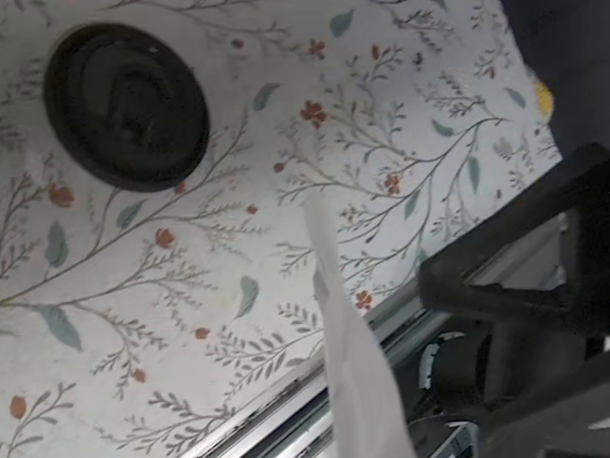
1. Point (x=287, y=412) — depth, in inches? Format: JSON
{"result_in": 16.1}
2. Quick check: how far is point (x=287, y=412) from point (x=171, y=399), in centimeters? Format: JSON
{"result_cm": 7.8}
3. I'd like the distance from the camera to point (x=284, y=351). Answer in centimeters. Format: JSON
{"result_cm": 41.7}
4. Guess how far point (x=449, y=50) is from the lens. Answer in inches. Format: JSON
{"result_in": 21.9}
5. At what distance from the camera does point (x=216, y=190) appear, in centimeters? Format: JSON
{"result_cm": 42.1}
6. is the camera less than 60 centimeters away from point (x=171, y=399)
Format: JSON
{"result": true}
